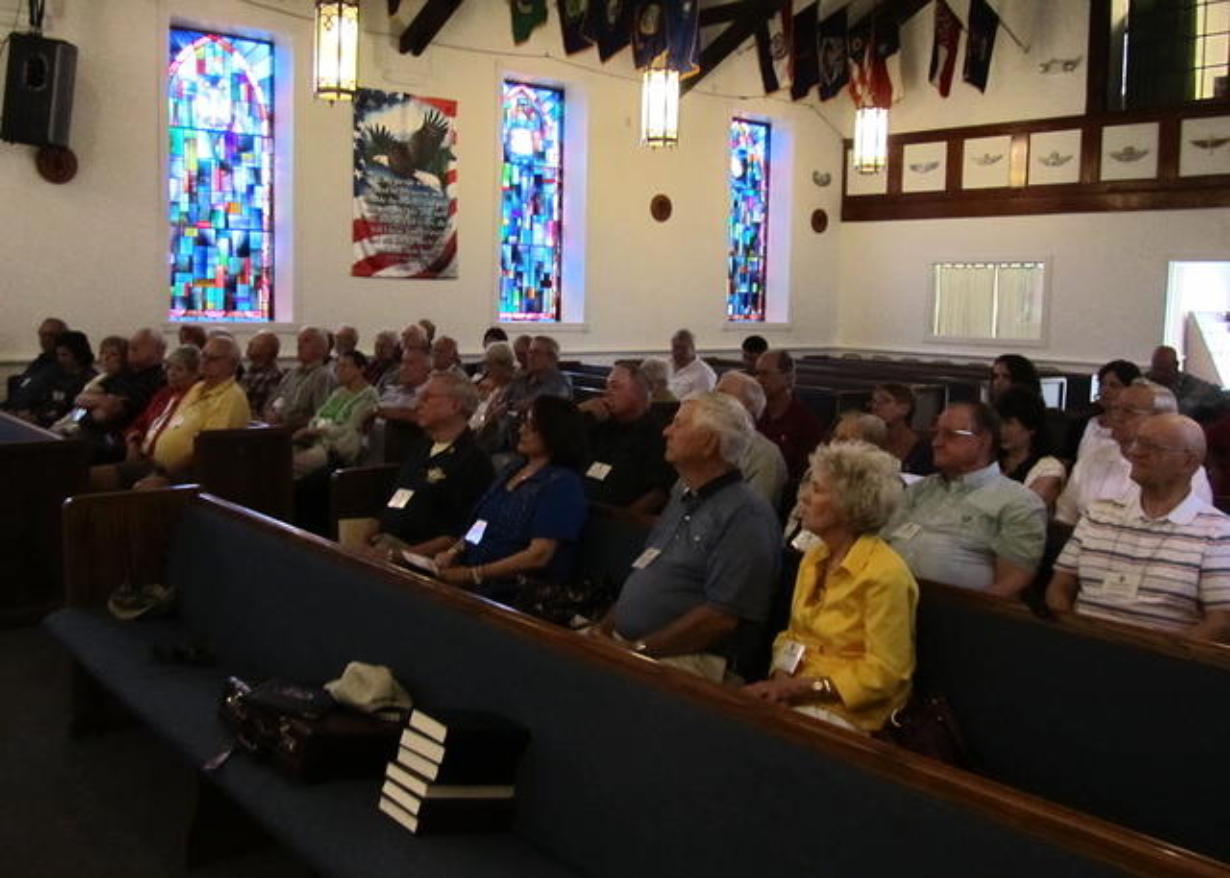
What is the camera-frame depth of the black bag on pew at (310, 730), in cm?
258.6
